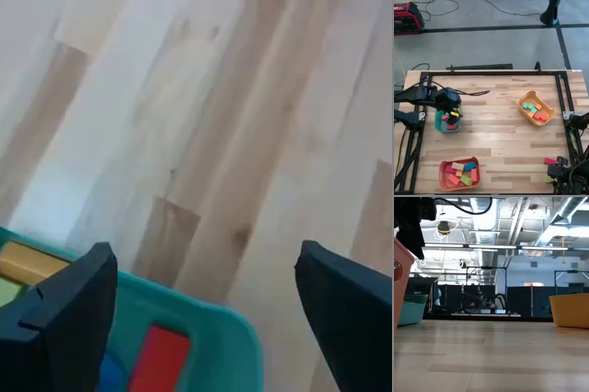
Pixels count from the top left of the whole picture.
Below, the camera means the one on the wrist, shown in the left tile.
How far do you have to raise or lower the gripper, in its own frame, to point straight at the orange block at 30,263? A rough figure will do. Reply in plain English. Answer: Offset is 61 millimetres down.
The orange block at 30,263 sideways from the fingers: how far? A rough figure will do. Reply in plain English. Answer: It's 103 millimetres to the left.
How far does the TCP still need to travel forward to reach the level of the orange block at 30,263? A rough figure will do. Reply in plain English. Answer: 103 millimetres more.
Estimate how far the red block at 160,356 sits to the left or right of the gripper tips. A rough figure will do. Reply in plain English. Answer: From here, 19 millimetres to the left.
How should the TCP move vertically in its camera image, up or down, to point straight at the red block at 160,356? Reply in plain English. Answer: Shift down, then it points at the red block at 160,356.
